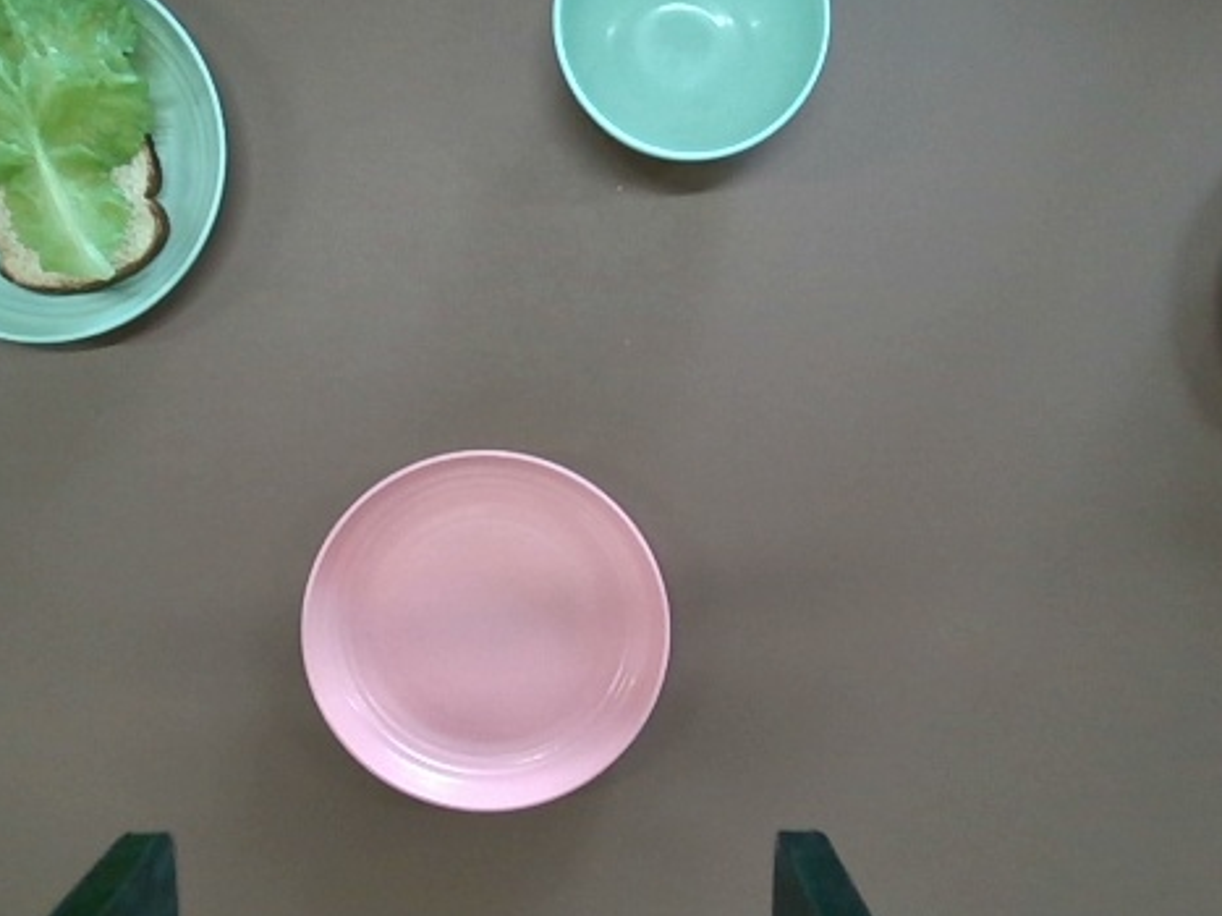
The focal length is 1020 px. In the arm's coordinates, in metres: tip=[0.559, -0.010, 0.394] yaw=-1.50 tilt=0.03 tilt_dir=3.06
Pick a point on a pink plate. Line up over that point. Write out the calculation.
Pink plate: pixel (485, 616)
Where the gripper would land: (527, 502)
Gap right in the picture: about -0.025 m
Gap up in the picture: about -0.064 m
Picture right, in the arm's axes = (cos(yaw), sin(yaw)) = (cos(-1.50), sin(-1.50)) = (0.071, -0.997)
Picture up, in the arm's axes = (-sin(yaw), cos(yaw)) = (0.997, 0.071)
Move = gap right * picture right + gap up * picture up = -0.025 * (0.071, -0.997) + (-0.064) * (0.997, 0.071) = (-0.066, 0.020) m
New position = tip + move = (0.559, -0.010) + (-0.066, 0.020) = (0.493, 0.010) m
Length of the move = sqrt((-0.066)^2 + 0.020^2) = 0.069 m
Lined up to begin with (within 0.02 m)? 0.069 >= 0.02, so no
